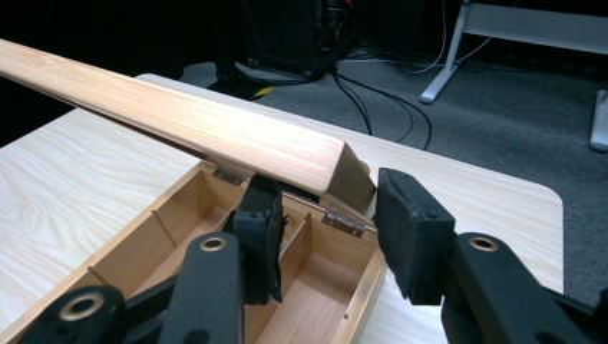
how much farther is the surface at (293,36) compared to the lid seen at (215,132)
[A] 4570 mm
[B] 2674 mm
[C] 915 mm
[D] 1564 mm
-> D
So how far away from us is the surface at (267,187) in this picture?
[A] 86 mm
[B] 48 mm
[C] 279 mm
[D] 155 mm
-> A
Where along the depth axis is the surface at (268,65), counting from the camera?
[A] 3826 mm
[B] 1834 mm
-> B
